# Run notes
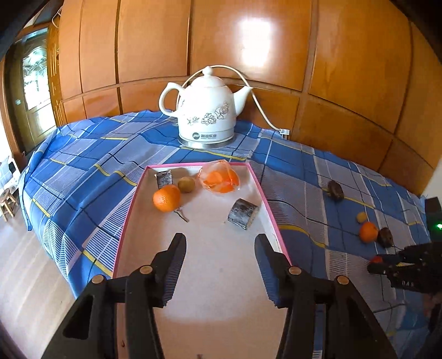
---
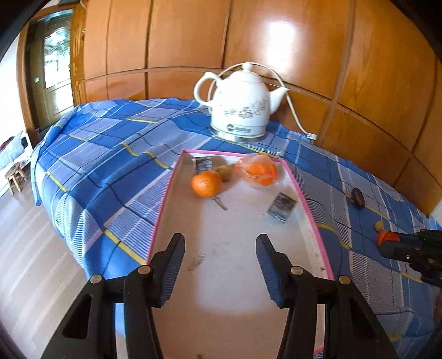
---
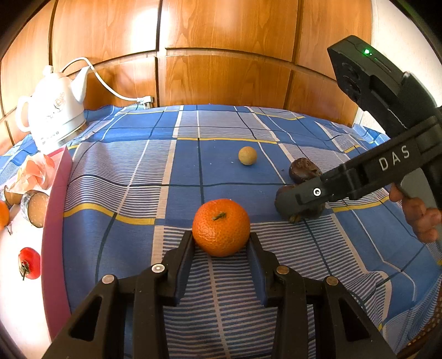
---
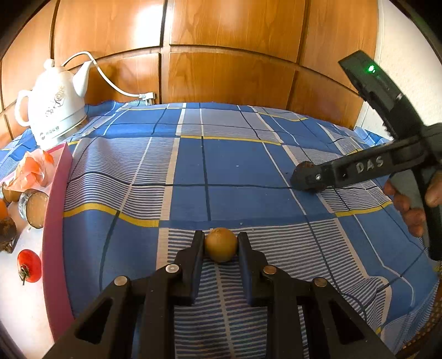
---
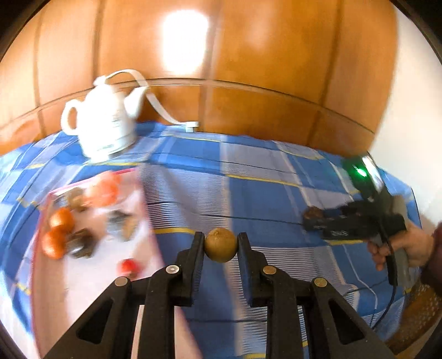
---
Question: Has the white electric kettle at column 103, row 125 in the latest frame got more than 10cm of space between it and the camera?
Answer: Yes.

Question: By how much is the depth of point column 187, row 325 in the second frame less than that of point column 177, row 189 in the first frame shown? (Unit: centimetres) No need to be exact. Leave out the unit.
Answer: 12

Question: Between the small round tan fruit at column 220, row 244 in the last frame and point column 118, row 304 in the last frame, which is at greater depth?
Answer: small round tan fruit at column 220, row 244 in the last frame

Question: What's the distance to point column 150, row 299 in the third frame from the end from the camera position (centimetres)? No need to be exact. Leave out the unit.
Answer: 5

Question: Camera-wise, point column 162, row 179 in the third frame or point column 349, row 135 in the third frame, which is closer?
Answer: point column 162, row 179 in the third frame

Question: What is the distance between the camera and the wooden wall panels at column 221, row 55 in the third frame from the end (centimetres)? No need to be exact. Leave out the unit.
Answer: 34

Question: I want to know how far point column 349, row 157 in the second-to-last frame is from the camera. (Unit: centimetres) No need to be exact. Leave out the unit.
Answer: 9

